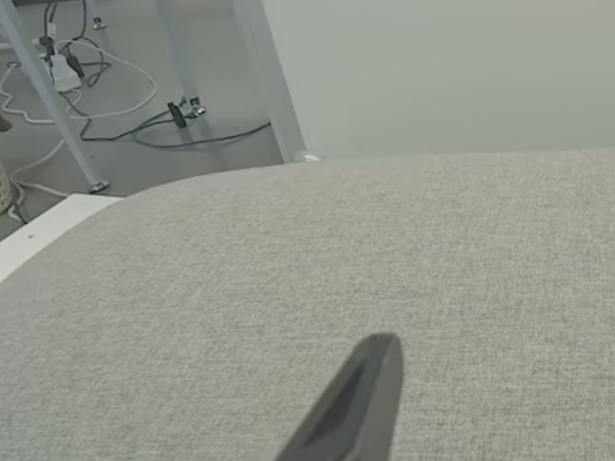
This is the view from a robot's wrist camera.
As far as I can tell, point (340, 19) is twenty-five inches from the camera.
Of point (363, 267) and point (65, 90), the one nearer the lens is point (363, 267).
The photo places point (92, 226) at a depth of seventeen inches.
From the lens, point (8, 420) is about eleven inches away.
From the camera's viewpoint, the closer of point (119, 40) and point (153, 388) is point (153, 388).
